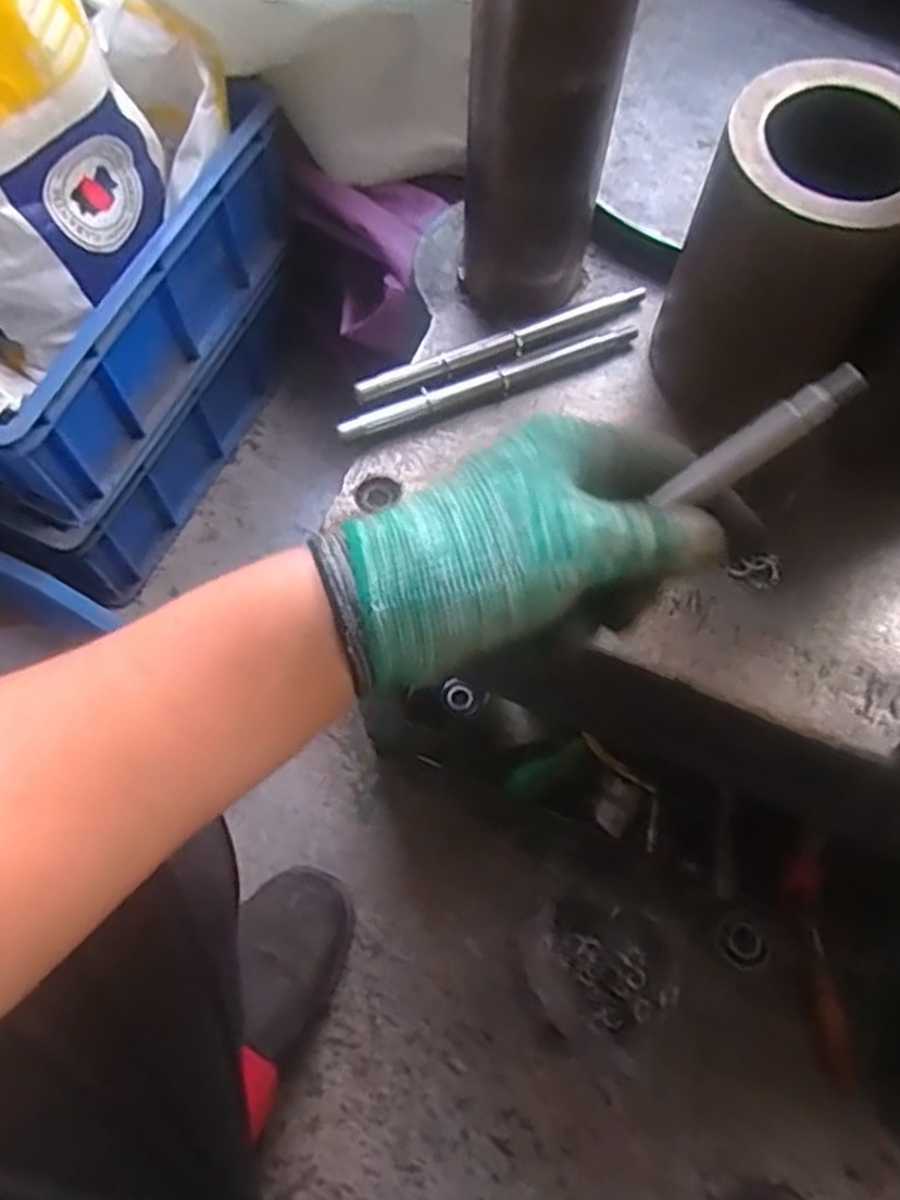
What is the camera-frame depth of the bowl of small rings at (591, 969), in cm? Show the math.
Opposite edges: (522, 963), (680, 963)
True size across the line of sight ≈ 13.4 cm
Apparent size = 680 - 522 = 158 px
Focal length ≈ 860 px
Depth = focal length × true size / apparent size = 860 × 13.4 / 158 = 72.9 cm
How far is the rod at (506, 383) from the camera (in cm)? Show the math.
Opposite edges: (339, 436), (637, 337)
True size across the line of sight ≈ 16.0 cm
Apparent size = √((637 - 339)² + (436 - 337)²) = 314 px
Depth = focal length × true size / apparent size = 860 × 16.0 / 314 = 43.8 cm
